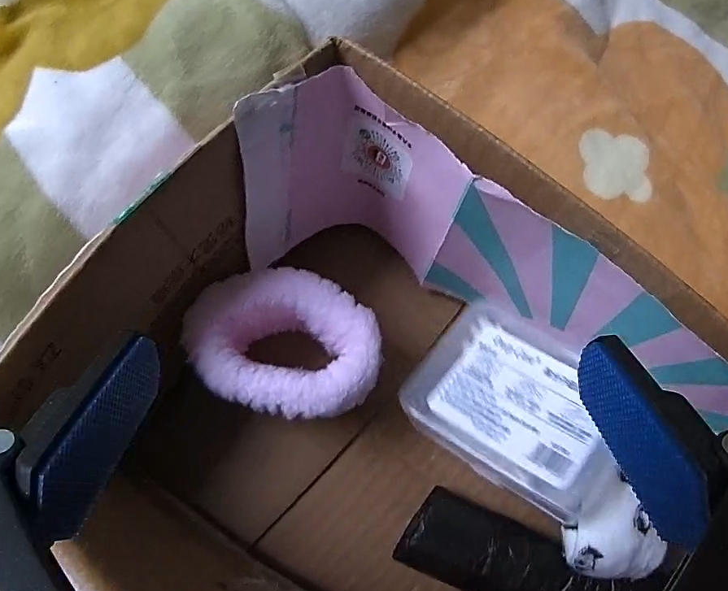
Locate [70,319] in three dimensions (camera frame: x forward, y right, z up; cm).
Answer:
(13.3, -8.7, -1.1)

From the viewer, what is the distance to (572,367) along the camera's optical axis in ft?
0.632

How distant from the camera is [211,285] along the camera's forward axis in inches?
7.11

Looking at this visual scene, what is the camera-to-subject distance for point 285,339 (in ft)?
0.694

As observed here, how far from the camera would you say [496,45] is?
0.815 feet

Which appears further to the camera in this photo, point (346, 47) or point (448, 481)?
point (448, 481)

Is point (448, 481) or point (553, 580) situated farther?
point (448, 481)

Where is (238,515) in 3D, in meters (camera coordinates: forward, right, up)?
(0.197, -0.052, -0.096)

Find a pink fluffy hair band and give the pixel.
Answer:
[284,352]

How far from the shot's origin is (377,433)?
21.2cm

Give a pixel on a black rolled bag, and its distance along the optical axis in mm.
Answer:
(499, 550), 182 mm

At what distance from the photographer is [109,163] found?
0.194m

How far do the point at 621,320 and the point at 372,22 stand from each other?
0.588 feet

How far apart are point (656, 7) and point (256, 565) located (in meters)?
0.399

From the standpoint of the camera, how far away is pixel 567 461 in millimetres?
183

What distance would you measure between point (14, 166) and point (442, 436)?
21.5cm

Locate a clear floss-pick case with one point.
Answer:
(508, 401)

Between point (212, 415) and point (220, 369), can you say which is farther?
point (212, 415)

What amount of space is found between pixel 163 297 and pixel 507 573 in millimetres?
169

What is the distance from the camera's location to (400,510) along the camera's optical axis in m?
0.205

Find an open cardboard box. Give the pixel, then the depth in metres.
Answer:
(70, 299), 0.130 metres
